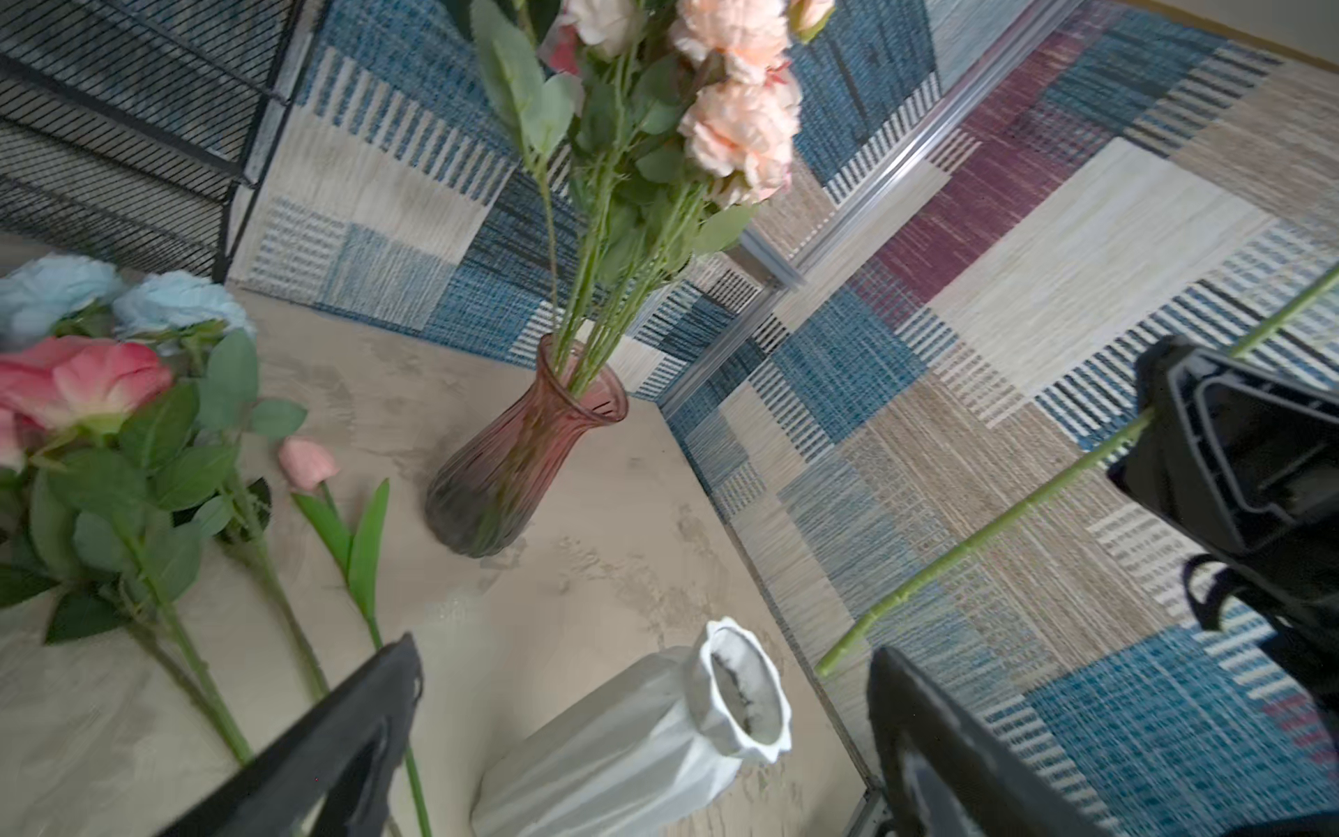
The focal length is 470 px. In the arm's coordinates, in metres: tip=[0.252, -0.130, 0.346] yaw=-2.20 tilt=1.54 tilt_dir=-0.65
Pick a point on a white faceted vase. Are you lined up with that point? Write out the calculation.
White faceted vase: at (653, 740)
Spot straight below the gripper: below the picture
Error right in the picture ≈ 0.114 m
Error up in the picture ≈ 0.081 m
Picture right, in the arm's axes = (cos(yaw), sin(yaw)) = (cos(-2.20), sin(-2.20)) = (-0.589, -0.808)
Picture up, in the arm's axes = (-sin(yaw), cos(yaw)) = (0.808, -0.589)
Move = error right · picture right + error up · picture up = 0.114 · (-0.589, -0.808) + 0.081 · (0.808, -0.589) = (-0.002, -0.140) m
Target = tip + move = (0.252, -0.130) + (-0.002, -0.140) = (0.250, -0.270) m
Length of the move = √((-0.002)² + (-0.140)²) = 0.140 m
Lined up (within 0.02 m)? 0.140 ≥ 0.02, so no
